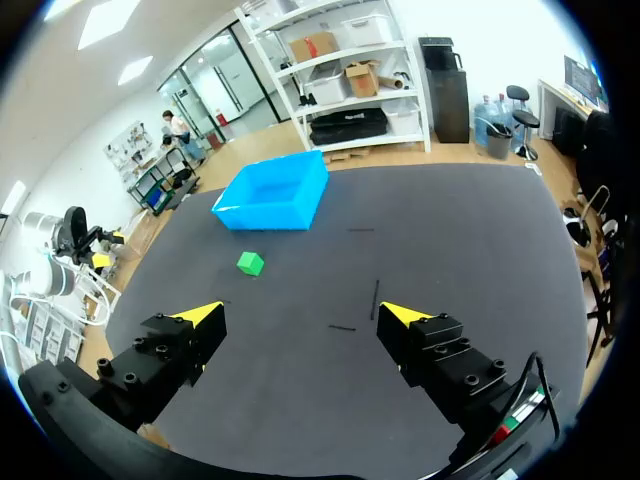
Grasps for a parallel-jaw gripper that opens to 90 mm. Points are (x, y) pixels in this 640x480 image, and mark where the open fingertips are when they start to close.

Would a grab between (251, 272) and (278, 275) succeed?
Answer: No

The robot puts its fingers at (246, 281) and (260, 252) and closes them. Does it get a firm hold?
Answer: Yes

